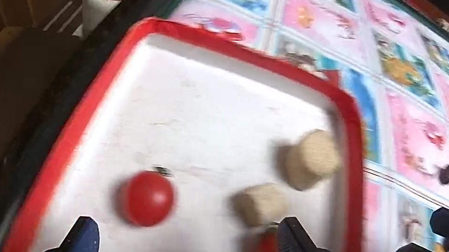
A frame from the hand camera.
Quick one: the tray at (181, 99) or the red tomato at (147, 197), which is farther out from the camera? tray
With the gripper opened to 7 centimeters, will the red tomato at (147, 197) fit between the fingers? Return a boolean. true
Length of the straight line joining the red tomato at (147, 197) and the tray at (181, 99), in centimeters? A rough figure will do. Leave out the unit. 9
